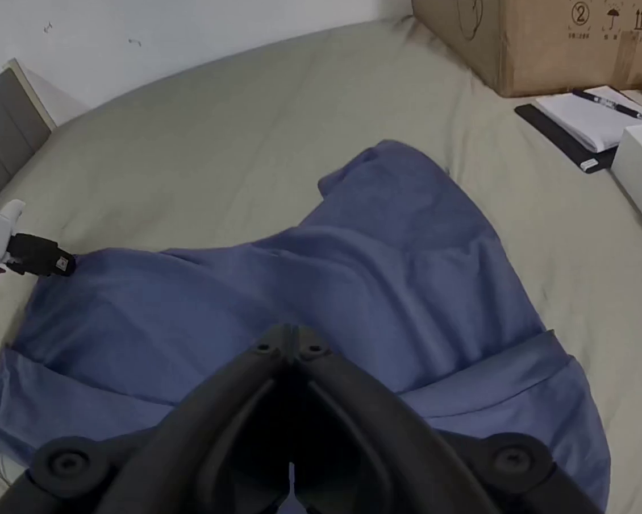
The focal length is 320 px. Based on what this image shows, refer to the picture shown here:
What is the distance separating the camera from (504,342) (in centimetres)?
22.2

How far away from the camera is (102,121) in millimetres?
794

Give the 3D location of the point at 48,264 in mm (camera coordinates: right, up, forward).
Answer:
(-360, -28, 331)

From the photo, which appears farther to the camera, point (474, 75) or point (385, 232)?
point (474, 75)

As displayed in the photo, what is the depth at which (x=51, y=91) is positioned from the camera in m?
0.884

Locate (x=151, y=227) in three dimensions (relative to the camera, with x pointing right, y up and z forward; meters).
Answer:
(-0.232, 0.034, 0.403)

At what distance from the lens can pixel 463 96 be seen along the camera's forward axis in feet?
1.448

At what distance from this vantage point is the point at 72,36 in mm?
725

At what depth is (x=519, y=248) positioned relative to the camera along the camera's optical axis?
277 millimetres

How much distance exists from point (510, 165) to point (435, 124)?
128 millimetres

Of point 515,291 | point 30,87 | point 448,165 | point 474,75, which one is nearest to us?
point 515,291

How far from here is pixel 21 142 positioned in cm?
82.7

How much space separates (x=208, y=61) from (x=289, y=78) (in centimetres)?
47.3

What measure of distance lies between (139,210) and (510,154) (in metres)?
0.525

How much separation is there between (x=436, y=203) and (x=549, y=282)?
135 millimetres

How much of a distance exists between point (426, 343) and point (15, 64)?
1.619m

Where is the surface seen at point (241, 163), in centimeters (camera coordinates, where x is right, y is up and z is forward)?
(-11.7, 13.5, 44.7)

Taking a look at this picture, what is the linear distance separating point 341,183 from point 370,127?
138 millimetres

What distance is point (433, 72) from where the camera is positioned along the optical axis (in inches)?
20.05

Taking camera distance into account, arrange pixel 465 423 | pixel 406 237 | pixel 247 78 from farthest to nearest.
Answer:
pixel 247 78 → pixel 406 237 → pixel 465 423

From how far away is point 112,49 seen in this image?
79.9 centimetres

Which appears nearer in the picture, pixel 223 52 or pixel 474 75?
pixel 474 75

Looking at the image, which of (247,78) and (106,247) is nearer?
(106,247)
